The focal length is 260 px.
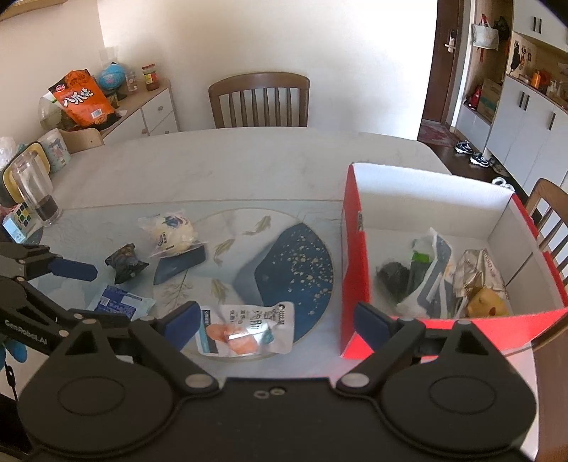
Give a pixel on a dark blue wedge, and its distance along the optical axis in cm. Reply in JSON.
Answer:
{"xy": [181, 265], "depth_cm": 35.9}

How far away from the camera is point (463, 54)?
1745 mm

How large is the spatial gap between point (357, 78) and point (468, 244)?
1.043 meters

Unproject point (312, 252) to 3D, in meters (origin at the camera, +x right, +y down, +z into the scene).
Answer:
(0.049, 0.014, 0.367)

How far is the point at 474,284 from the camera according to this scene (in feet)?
0.890

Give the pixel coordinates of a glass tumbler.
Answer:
(34, 192)

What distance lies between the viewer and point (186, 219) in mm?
382

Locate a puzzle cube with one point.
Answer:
(21, 217)

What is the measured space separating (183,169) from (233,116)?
30.10 inches

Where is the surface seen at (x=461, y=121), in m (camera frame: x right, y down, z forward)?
(2.082, -1.369, 2.225)

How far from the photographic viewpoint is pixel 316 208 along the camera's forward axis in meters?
0.429

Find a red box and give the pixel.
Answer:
[355,249]

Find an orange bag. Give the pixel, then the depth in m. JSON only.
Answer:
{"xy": [83, 100], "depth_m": 0.602}

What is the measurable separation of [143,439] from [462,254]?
0.444 m

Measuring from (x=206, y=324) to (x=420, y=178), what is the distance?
327mm

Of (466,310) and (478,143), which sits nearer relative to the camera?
(466,310)

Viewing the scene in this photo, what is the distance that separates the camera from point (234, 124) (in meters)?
1.179

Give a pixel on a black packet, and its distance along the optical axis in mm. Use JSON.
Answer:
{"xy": [124, 261], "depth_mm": 325}

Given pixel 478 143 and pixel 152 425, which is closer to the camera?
pixel 152 425

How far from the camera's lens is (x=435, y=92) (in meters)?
2.285

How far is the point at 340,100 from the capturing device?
1.140m

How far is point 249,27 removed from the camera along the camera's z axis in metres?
0.889

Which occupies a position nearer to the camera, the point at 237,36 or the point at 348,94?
the point at 237,36
